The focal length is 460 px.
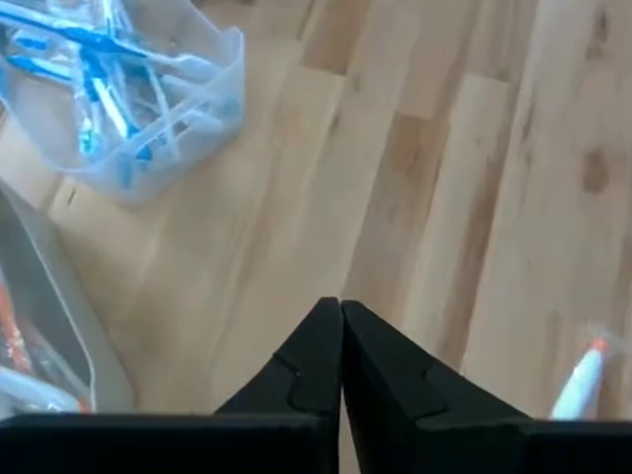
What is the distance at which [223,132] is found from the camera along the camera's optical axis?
34.0cm

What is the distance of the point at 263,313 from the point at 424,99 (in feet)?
0.667

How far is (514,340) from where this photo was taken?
0.308m

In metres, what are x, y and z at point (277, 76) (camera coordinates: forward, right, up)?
(0.366, -0.031, 0.126)

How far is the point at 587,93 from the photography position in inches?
14.29

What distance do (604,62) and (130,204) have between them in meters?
0.381

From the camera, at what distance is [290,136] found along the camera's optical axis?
13.82 inches

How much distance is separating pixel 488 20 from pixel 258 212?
0.802 feet

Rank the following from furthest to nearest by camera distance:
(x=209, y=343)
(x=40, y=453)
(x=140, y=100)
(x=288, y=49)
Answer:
(x=288, y=49) → (x=140, y=100) → (x=209, y=343) → (x=40, y=453)

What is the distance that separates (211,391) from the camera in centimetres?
29.6

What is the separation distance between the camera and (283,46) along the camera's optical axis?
1.227 ft

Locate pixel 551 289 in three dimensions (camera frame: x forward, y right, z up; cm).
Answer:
(31.8, 15.9, -3.5)

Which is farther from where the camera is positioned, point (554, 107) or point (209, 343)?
point (554, 107)

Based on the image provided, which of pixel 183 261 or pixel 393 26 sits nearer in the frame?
pixel 183 261

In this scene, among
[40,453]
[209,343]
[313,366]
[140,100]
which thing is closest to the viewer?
[40,453]

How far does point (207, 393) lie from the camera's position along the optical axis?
0.296m

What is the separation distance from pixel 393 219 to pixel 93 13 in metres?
0.263

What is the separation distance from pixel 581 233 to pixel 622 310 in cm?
5.7

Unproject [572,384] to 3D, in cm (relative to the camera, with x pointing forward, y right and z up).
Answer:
(29.8, 16.4, -9.4)

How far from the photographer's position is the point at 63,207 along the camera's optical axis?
332mm

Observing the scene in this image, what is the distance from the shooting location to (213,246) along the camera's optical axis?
325mm

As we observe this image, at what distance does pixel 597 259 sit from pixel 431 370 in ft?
1.016

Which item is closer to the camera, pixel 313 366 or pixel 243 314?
pixel 313 366
